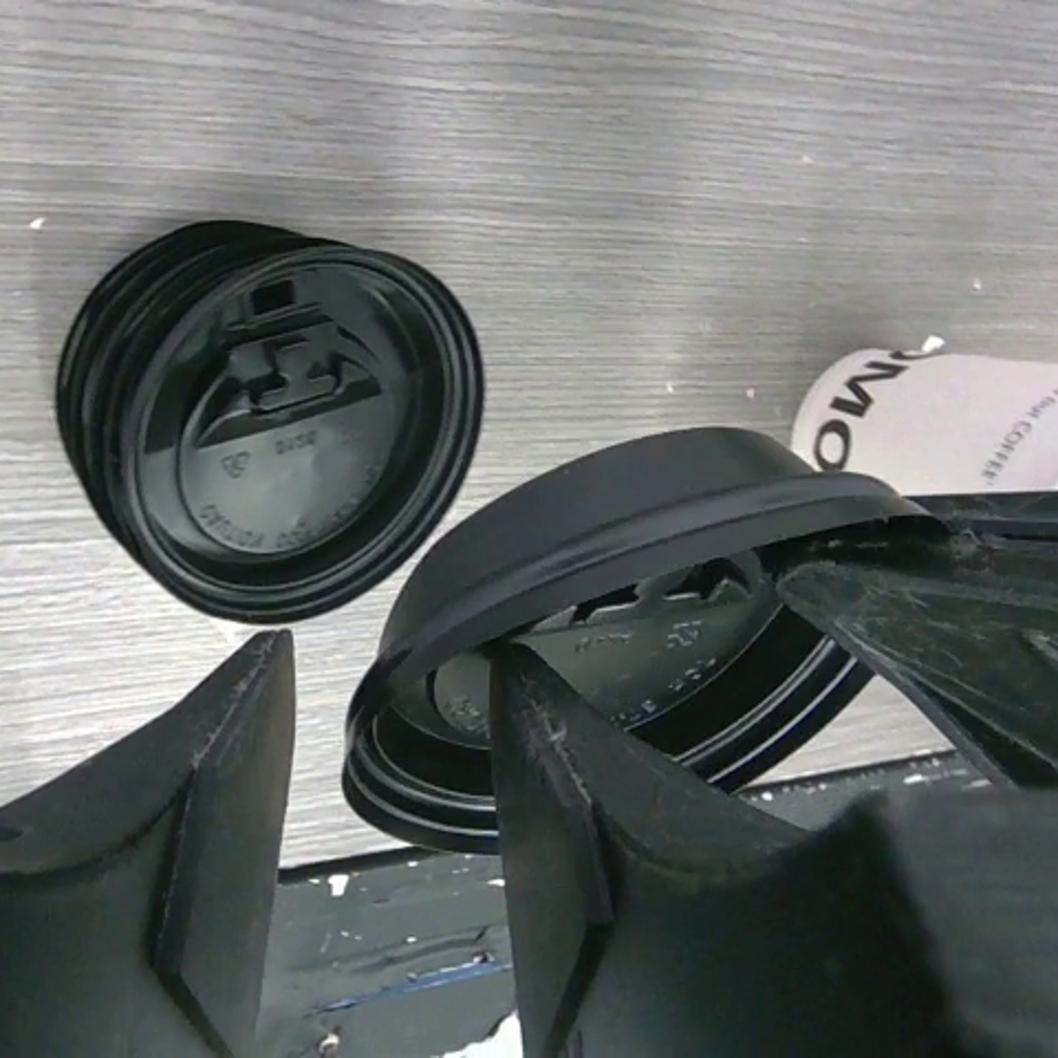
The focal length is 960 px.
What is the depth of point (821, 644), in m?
0.17
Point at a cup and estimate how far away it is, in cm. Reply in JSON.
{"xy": [937, 419], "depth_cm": 29.0}
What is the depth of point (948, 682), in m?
0.15
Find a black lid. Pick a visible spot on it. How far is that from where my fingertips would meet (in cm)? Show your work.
Where the fingertips would meet: at (386, 649), depth ≈ 14.9 cm
Black lid: at (270, 364), depth ≈ 21.5 cm
Forward = object depth - fingertip depth = 21.5 - 14.9 = 6.6 cm
Right of the fingertips ≈ -2.7 cm
Down from the fingertips ≈ -5.6 cm
Total distance = √(forward² + right² + down²) = √(6.6² + (-2.7)² + (-5.6)²) = 9.1 cm
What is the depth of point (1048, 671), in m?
0.14
